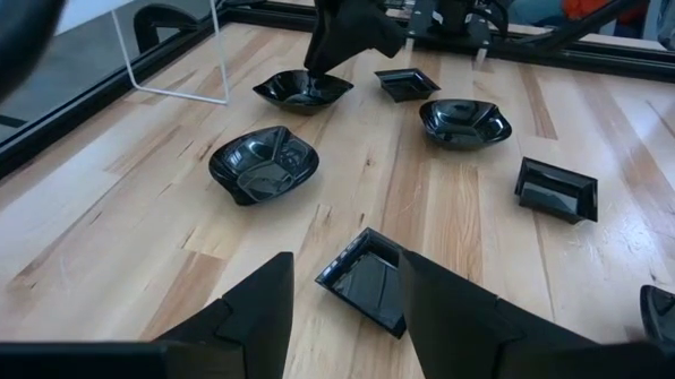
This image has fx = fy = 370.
### End effector frame, image vertical: up or down toward the black square dish at (x=366, y=277)?
down

### Which side of the fingers is the black square dish at (x=366, y=277) on, and how far over?
24 mm to the right

### how far ahead of the gripper tips is the black square dish at (x=366, y=277) along its axis
118 mm

